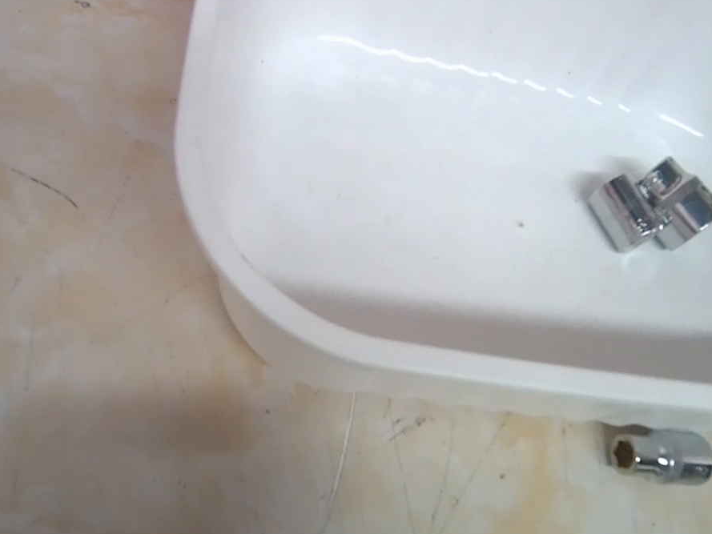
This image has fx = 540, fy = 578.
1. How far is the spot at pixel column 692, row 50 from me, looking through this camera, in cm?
~23.9cm
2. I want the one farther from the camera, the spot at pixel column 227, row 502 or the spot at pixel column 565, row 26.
the spot at pixel column 565, row 26
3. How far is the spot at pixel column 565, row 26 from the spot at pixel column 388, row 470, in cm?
~18.0cm
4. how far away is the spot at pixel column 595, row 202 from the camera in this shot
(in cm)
~22.7cm
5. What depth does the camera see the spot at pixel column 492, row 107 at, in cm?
~23.9cm
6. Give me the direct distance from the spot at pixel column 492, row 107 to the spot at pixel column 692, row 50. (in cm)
~8.5cm
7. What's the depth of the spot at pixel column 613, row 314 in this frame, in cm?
~21.0cm
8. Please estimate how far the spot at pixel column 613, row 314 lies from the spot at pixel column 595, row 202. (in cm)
~4.4cm
